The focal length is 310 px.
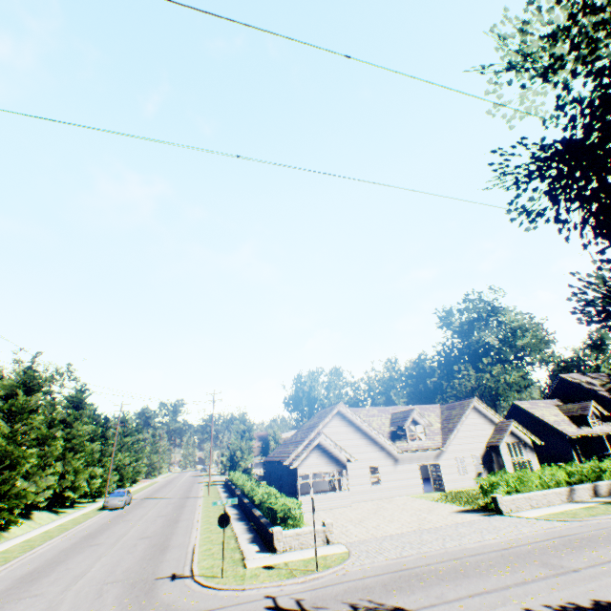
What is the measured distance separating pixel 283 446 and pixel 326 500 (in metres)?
8.57

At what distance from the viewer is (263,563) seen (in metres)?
12.4

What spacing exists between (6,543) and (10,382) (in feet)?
34.4

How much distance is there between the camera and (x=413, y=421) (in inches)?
1156

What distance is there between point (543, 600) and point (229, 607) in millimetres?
8886

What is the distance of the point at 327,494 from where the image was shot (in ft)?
76.6

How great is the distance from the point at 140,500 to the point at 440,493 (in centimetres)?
3399

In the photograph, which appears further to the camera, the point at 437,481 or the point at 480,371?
the point at 480,371

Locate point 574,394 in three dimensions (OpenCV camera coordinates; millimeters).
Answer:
(37194, 12354, 42281)

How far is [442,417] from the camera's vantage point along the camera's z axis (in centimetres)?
3319

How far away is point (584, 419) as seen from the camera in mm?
35938

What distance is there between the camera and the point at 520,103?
8078mm

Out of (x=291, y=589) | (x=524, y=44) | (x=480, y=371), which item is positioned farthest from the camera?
(x=480, y=371)

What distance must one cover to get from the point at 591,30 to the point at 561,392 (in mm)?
52017

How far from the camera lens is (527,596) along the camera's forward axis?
8.59 m

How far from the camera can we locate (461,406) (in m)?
32.1

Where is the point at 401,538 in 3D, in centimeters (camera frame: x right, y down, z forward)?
(452, 1099, 1438)

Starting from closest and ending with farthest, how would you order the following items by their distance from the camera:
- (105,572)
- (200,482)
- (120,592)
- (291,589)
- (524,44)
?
(524,44), (291,589), (120,592), (105,572), (200,482)

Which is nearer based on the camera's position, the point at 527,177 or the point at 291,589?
the point at 527,177

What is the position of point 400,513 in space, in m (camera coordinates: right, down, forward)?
(6.17, 13.48, 19.83)

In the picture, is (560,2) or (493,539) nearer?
(560,2)

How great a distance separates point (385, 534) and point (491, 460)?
794 inches

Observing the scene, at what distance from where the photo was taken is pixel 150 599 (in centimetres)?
1025
